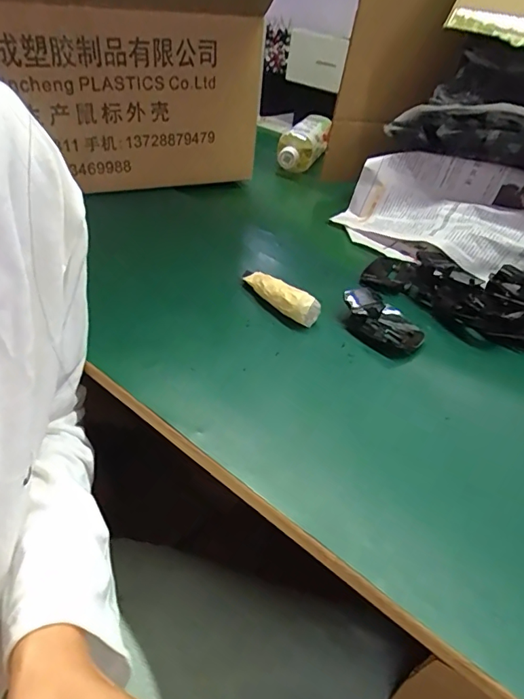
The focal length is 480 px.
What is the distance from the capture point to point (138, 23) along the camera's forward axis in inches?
22.10

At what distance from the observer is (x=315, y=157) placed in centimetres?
90.1

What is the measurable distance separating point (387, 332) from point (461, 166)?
0.316 meters

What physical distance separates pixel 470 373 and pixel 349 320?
0.116m

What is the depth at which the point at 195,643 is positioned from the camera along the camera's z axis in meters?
0.442

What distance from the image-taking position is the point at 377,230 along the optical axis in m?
0.615

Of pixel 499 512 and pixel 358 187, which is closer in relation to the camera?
pixel 499 512

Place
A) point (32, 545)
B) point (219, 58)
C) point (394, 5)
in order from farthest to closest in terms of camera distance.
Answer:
point (219, 58) → point (394, 5) → point (32, 545)

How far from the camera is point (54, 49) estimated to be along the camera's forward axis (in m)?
0.538

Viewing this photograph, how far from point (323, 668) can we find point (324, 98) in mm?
996

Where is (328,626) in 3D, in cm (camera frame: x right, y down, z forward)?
(6.4, 26.6, 46.0)

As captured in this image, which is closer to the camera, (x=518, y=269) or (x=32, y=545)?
(x=32, y=545)

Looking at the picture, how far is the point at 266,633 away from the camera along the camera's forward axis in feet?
1.475

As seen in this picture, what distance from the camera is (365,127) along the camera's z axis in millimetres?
702

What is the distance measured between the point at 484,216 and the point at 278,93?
0.747m

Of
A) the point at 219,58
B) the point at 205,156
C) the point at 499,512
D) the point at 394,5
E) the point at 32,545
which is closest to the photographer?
the point at 32,545

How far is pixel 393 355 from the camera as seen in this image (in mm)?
426

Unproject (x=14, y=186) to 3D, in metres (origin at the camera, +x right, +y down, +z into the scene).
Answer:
(-0.115, -0.076, 0.222)

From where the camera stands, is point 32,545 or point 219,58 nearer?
point 32,545

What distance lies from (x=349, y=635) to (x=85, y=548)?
0.288 m

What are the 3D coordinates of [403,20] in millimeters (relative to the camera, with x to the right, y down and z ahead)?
(165, -385, 559)

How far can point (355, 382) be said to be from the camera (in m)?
0.410

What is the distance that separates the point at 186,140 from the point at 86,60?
0.151m
